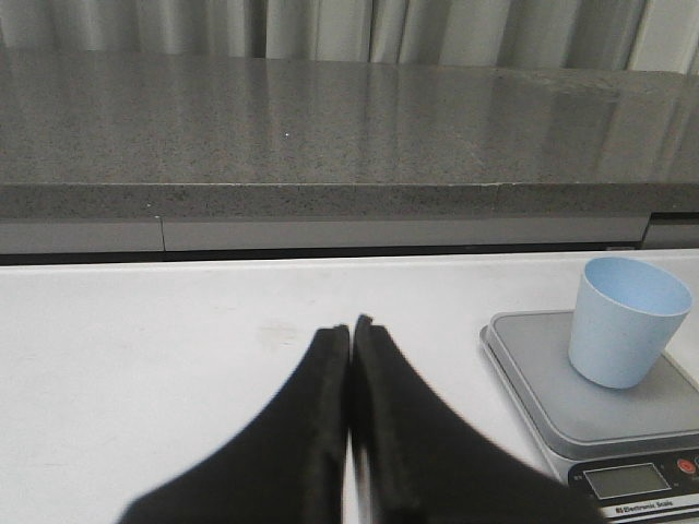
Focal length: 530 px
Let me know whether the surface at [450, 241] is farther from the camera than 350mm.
Yes.
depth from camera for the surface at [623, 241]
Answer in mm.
Approximately 686mm.
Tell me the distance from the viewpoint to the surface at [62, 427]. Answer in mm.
Approximately 400mm.
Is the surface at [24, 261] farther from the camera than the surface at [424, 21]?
No.
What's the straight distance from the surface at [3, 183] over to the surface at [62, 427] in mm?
Approximately 264mm.
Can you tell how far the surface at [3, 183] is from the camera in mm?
Approximately 528mm.
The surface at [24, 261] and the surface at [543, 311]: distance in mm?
Approximately 536mm.
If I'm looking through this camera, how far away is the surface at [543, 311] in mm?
Approximately 497mm.
